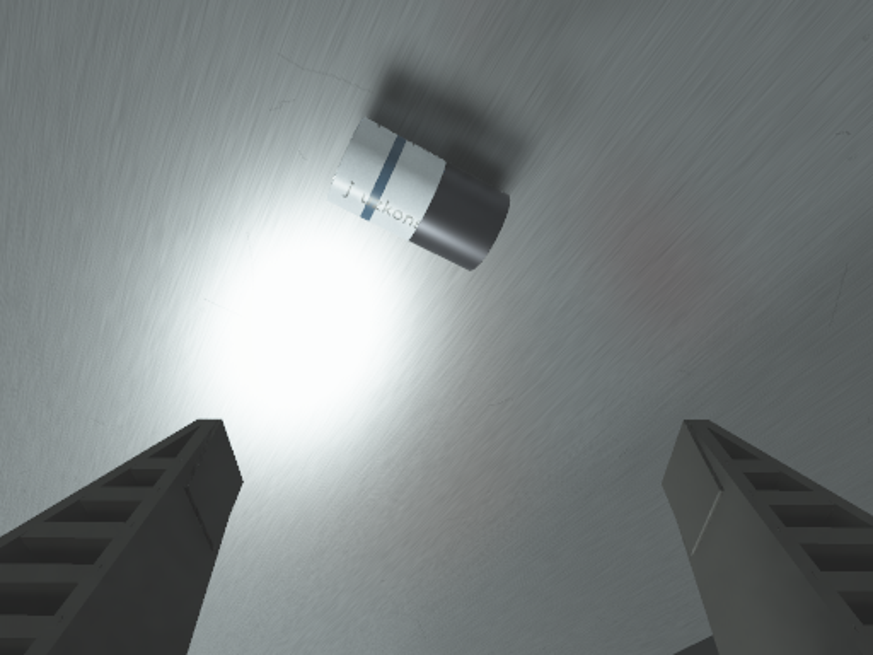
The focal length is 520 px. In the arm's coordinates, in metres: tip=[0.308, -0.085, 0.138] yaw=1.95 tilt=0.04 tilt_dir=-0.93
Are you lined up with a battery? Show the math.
Battery: pixel (418, 197)
Spot straight below the gripper: (461, 227)
Offset right in the picture ≈ -0.015 m
Offset up in the picture ≈ 0.011 m
Picture right, in the arm's axes = (cos(yaw), sin(yaw)) = (cos(1.95), sin(1.95)) = (-0.370, 0.929)
Picture up, in the arm's axes = (-sin(yaw), cos(yaw)) = (-0.929, -0.370)
Move = offset right × picture right + offset up × picture up = -0.015 × (-0.370, 0.929) + 0.011 × (-0.929, -0.370) = (-0.005, -0.018) m
New position = tip + move = (0.308, -0.085) + (-0.005, -0.018) = (0.303, -0.103) m
Length of the move = √((-0.005)² + (-0.018)²) = 0.019 m
Lined up (within 0.02 m)? 0.019 < 0.02, so yes
